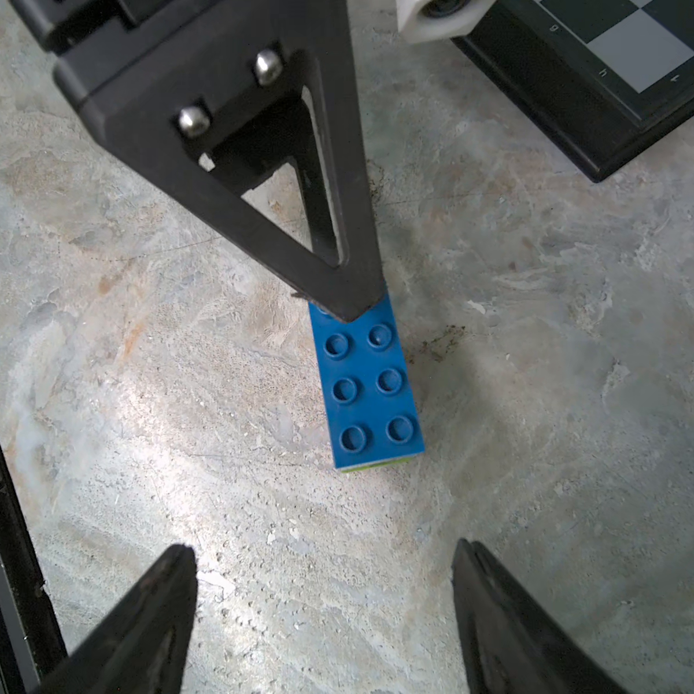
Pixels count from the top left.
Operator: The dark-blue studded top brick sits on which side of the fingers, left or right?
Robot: right
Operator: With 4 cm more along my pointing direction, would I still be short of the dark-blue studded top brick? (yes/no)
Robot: yes
